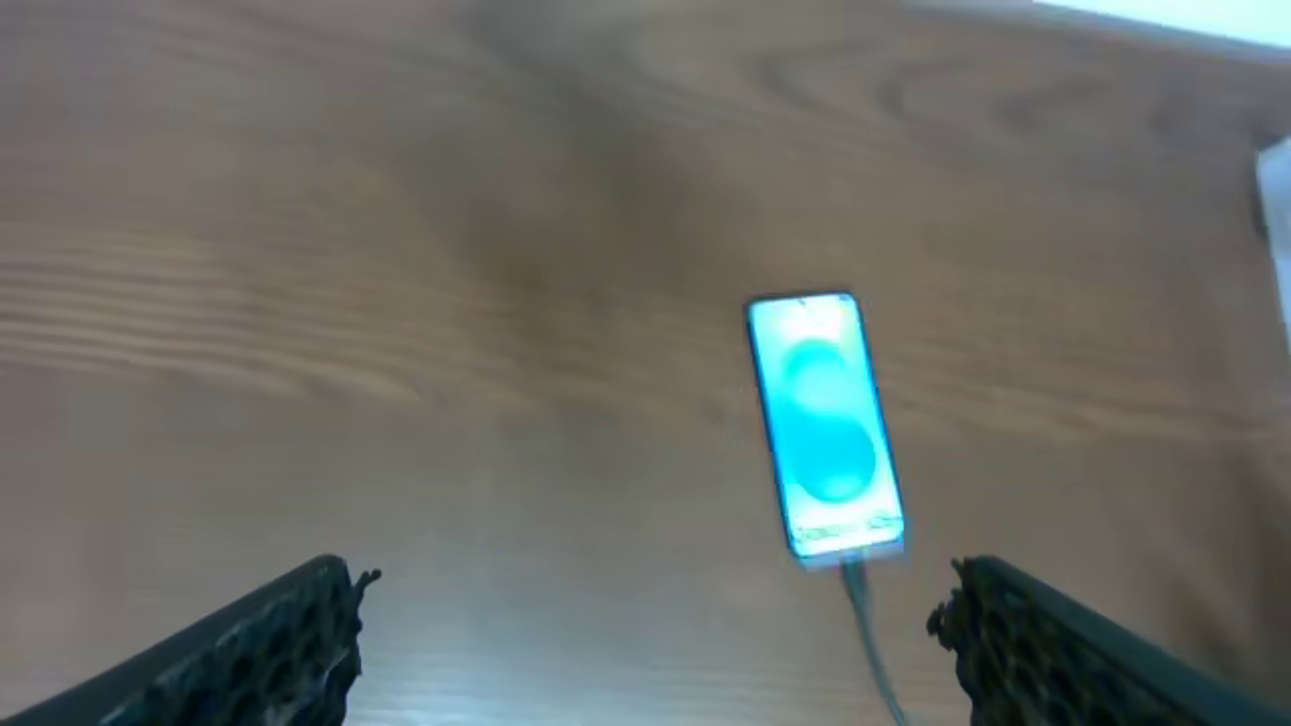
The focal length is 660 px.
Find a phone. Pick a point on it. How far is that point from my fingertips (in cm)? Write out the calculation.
Where the fingertips would meet: pixel (644, 595), depth ≈ 9.5 cm
Phone: pixel (822, 412), depth ≈ 40.0 cm
Ahead = object depth − fingertip depth = 40.0 − 9.5 = 30.5 cm
Right of the fingertips ≈ 10.5 cm
Down from the fingertips ≈ -0.4 cm
Distance = √(ahead² + right² + down²) = √(30.5² + 10.5² + (-0.4)²) = 32.3 cm
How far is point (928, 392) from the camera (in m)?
0.426
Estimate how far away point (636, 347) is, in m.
0.395
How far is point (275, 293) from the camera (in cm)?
36.4
